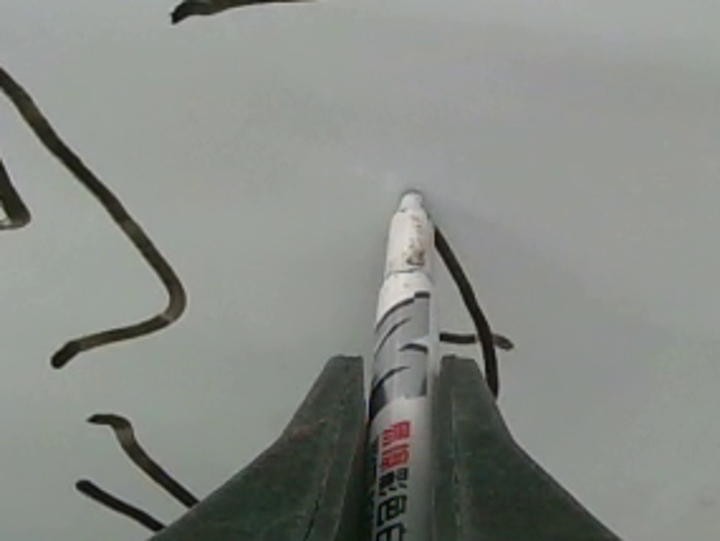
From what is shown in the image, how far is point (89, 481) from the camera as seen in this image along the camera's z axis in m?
0.206

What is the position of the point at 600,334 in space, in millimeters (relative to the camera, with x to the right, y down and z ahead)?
(52, 14, 213)

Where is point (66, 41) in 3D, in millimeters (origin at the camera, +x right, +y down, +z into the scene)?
(-47, -37, 164)

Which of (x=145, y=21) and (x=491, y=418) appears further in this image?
(x=145, y=21)

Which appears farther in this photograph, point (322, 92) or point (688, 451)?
point (688, 451)

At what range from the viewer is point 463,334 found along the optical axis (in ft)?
0.677

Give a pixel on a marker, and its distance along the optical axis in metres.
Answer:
(397,312), 0.155 metres

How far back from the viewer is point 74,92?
0.552 ft

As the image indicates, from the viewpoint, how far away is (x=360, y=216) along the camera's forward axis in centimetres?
18.9

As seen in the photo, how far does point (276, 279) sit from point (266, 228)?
1.1cm

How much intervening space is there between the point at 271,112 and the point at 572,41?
0.057m

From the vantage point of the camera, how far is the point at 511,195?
19.3cm

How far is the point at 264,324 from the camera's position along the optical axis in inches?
7.73

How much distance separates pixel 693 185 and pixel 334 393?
0.105 metres

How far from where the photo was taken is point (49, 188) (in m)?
0.175

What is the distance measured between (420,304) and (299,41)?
0.167ft

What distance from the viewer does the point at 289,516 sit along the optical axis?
0.090m

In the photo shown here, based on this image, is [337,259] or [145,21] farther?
[337,259]
